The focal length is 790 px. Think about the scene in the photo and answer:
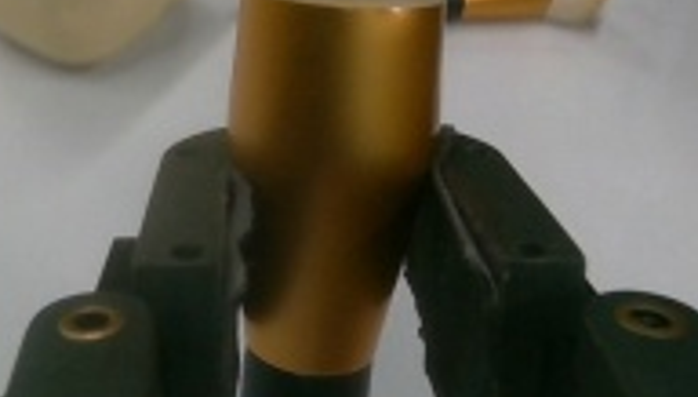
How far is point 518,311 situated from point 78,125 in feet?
0.735

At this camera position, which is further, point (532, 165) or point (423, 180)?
point (532, 165)

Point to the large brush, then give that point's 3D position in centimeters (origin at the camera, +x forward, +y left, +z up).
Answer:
(336, 162), at (8.1, 0.1, 0.4)

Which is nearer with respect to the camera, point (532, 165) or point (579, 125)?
point (532, 165)

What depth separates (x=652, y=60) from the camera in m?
0.381

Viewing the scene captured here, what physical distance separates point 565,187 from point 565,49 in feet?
0.290

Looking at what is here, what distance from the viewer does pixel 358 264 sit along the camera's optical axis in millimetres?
87

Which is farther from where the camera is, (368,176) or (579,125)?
(579,125)

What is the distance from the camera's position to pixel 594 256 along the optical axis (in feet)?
0.953

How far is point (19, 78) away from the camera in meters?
0.267

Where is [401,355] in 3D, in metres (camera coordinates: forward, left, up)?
(0.243, -0.015, -0.046)

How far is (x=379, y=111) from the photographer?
8.0cm

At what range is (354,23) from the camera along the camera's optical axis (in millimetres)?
79

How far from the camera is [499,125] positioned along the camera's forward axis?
322 millimetres

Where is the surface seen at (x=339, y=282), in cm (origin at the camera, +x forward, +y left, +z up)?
(8.7, 0.1, -0.9)

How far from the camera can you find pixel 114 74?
282 mm

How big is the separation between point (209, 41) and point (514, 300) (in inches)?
10.17
